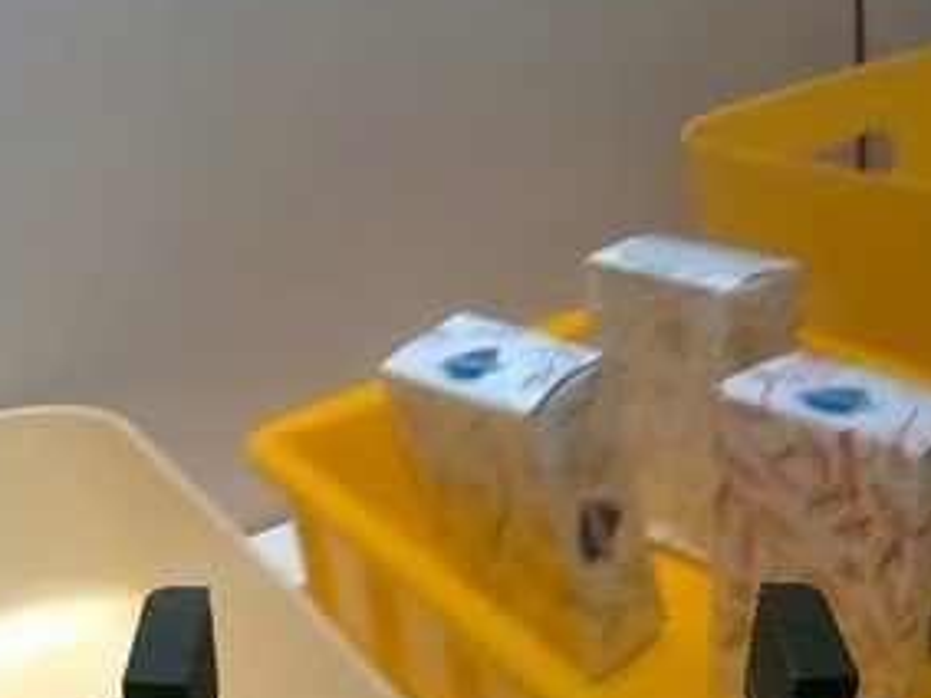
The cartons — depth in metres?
0.352 metres
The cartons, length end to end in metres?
0.112 metres
